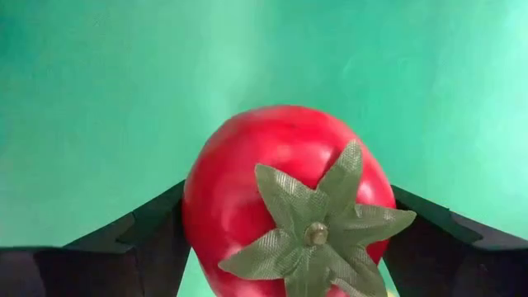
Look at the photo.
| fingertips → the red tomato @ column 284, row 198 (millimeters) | 38 |
